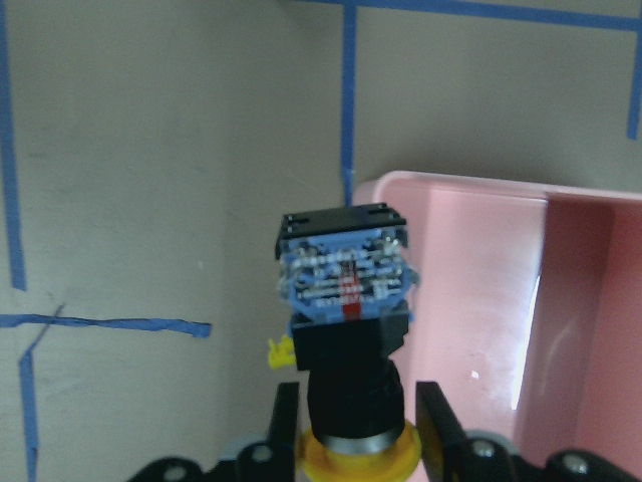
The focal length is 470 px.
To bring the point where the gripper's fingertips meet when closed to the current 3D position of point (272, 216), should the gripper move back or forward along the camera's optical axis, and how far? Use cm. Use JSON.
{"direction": "forward", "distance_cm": 18.9}

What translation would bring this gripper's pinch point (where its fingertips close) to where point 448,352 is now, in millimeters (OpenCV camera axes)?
(91, 33, 221)

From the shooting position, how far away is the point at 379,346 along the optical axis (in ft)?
0.410

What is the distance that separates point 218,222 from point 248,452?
0.816 feet

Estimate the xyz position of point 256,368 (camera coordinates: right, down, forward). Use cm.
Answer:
(-5.2, 9.8, 36.6)

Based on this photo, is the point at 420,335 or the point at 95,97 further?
the point at 420,335

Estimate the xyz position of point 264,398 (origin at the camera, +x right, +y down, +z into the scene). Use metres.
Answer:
(-0.046, 0.124, 0.371)

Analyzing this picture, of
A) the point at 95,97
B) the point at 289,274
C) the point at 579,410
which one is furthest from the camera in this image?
the point at 579,410

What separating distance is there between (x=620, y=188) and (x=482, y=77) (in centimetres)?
15.0

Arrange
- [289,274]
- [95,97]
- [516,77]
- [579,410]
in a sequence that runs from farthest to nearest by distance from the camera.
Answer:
1. [579,410]
2. [516,77]
3. [95,97]
4. [289,274]

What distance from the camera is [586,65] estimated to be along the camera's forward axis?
0.361 m

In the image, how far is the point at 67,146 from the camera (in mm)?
324

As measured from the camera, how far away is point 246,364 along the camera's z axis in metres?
0.365

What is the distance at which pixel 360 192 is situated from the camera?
12.97 inches

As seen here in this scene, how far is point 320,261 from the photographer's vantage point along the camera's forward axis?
121 mm

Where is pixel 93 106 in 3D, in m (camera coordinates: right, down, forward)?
(-0.158, -0.094, 0.322)

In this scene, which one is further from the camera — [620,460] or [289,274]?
[620,460]

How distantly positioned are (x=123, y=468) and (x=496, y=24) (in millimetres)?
445

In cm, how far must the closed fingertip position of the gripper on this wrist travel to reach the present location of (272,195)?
21.4

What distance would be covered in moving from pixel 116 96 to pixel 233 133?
0.082 meters

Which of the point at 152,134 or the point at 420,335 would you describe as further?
the point at 420,335

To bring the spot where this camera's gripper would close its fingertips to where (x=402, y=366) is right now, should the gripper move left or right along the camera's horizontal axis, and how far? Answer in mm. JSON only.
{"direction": "right", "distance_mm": 53}

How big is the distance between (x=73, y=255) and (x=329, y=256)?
28.1 cm

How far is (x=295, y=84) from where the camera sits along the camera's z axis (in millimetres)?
336

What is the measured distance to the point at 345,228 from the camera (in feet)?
0.408

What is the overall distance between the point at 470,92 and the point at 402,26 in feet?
0.233

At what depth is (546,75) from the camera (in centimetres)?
35.8
